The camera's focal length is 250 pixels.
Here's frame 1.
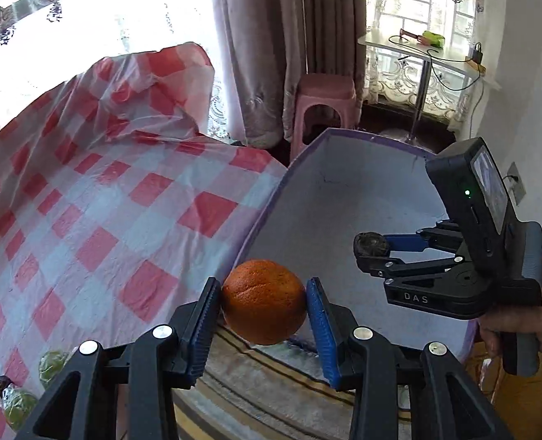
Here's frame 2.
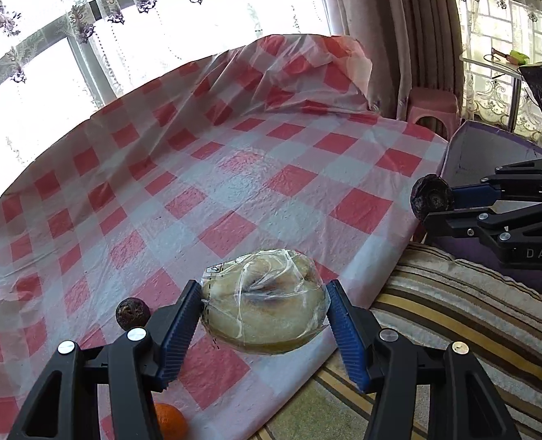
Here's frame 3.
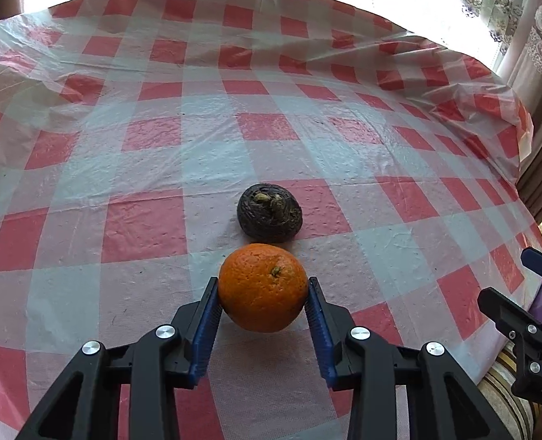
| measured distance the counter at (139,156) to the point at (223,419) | 20.0 cm |
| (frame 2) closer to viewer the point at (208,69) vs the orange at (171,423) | the orange at (171,423) |
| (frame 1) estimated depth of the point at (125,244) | 27.1 cm |
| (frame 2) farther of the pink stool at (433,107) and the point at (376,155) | the pink stool at (433,107) |
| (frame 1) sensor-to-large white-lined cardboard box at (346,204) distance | 42.9 cm |
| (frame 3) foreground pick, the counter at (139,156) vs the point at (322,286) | the point at (322,286) |
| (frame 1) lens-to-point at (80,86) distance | 36.7 cm |
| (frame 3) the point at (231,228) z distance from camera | 16.1 cm |
